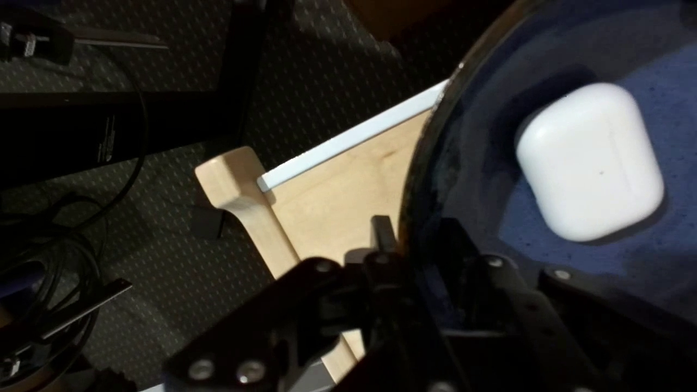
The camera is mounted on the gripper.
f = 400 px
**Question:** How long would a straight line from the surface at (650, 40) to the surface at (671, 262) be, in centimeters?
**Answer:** 10.0 cm

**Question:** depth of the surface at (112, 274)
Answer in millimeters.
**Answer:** 1117 mm

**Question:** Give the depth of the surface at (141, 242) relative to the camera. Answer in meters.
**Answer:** 1.077 m

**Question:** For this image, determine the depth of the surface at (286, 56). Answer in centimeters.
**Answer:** 91.3 cm

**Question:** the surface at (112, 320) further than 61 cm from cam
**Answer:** yep

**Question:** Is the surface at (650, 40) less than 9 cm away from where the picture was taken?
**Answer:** nope

